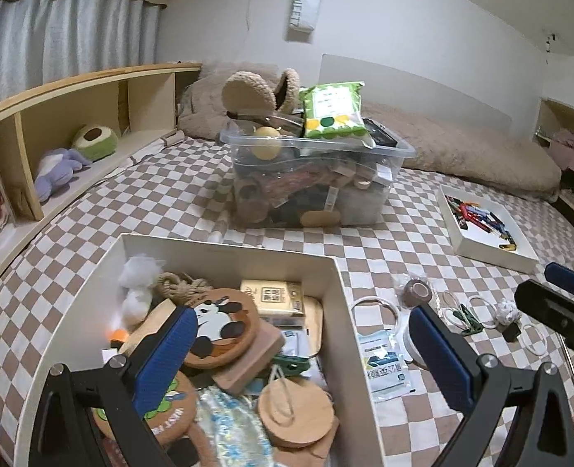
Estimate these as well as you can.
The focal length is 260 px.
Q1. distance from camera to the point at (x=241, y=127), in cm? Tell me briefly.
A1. Estimated at 42 centimetres.

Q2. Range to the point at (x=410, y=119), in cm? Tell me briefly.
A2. I'd estimate 92 centimetres.

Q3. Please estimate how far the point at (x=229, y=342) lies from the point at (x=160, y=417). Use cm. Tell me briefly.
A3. roughly 9 centimetres

